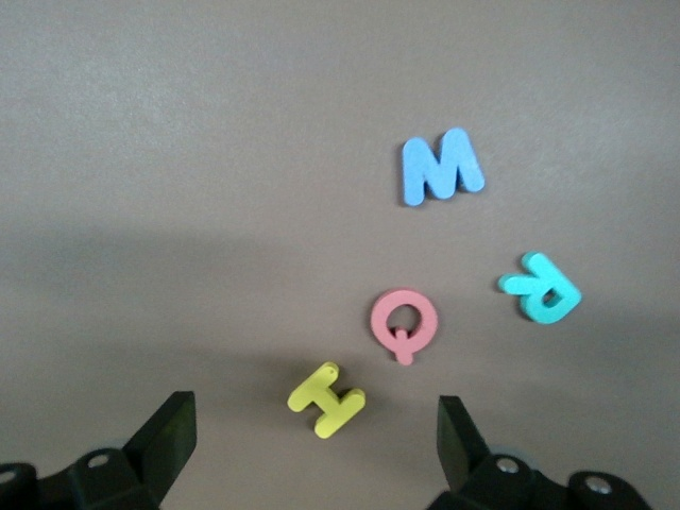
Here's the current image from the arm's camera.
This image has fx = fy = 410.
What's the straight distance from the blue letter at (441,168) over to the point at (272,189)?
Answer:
3.3 inches
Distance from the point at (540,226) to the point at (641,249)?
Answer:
2.1 inches
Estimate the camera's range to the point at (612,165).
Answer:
7.9 inches
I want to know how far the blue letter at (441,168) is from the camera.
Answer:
7.7 inches
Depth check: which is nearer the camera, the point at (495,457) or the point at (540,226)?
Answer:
the point at (495,457)
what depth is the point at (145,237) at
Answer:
8.2 inches
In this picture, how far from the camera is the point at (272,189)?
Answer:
8.1 inches
